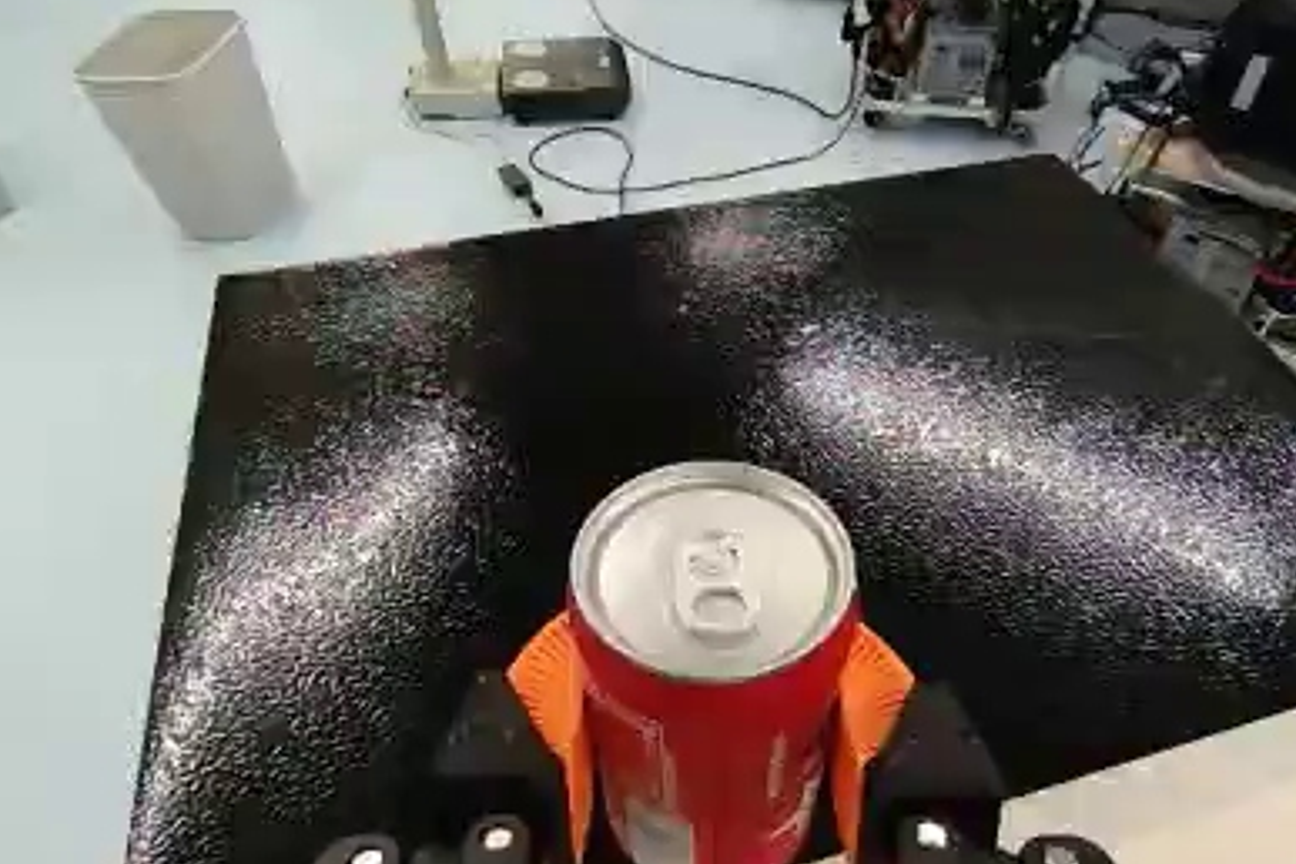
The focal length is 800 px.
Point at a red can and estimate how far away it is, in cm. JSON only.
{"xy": [711, 771], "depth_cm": 16.8}
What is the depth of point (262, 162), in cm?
175.1
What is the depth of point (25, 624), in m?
1.16
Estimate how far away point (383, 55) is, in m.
2.47
